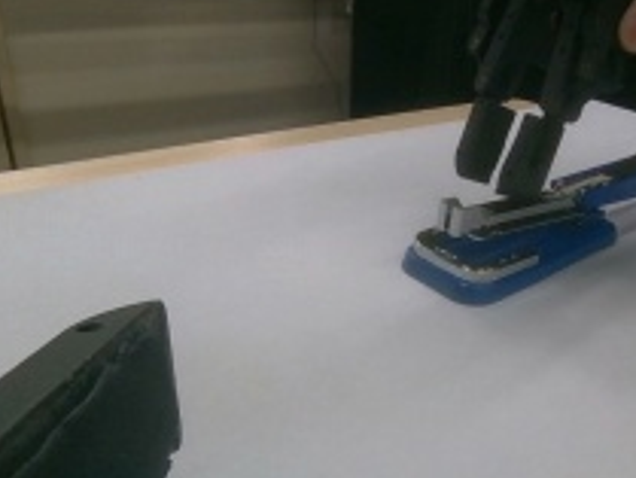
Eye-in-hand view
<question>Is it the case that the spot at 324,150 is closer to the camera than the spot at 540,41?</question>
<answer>nope</answer>
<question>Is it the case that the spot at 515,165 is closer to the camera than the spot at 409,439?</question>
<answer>nope</answer>
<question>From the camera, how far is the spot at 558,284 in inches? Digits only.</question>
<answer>12.9</answer>
